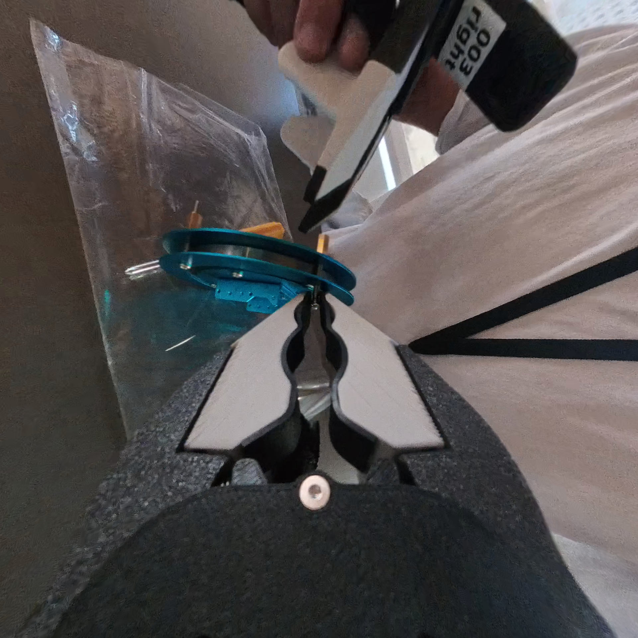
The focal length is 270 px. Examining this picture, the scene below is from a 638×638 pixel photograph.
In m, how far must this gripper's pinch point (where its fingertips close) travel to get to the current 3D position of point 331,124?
0.116

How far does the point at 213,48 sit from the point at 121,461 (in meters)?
0.386

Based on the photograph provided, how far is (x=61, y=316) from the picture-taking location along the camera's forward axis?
150 millimetres

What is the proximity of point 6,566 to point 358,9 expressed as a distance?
0.303m

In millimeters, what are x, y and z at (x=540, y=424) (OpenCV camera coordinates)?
(168, 80, 203)

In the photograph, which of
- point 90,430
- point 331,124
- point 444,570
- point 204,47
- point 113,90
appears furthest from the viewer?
point 204,47

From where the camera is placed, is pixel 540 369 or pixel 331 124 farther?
pixel 540 369

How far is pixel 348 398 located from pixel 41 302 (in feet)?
0.581

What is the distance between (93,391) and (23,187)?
12.1cm

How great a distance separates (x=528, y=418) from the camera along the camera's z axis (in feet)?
0.683

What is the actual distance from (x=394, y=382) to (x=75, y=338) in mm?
177

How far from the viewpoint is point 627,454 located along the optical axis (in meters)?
0.172

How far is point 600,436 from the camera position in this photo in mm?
181

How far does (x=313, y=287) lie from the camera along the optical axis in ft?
0.463

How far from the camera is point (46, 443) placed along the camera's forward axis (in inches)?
5.35

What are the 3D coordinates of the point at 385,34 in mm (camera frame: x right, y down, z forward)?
(30, -128, 120)

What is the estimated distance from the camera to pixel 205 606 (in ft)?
0.127

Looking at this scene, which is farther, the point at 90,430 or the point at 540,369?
the point at 540,369

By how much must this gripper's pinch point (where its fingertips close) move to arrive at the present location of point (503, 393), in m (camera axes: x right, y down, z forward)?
(0.152, 0.076, 0.068)

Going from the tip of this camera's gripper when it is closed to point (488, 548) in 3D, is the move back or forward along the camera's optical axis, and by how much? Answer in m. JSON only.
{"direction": "back", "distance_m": 0.108}

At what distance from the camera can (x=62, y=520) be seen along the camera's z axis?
13.4cm

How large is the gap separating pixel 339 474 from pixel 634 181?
0.332m

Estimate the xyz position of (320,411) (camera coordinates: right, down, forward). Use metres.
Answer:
(0.001, 0.094, 0.272)

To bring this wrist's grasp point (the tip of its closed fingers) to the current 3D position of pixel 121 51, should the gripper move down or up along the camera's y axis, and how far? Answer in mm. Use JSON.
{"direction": "up", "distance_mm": 193}

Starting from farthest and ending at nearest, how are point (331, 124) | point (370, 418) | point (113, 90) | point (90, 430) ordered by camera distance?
point (113, 90)
point (331, 124)
point (90, 430)
point (370, 418)

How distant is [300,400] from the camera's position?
256 mm

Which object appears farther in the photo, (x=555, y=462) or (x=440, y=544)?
(x=555, y=462)
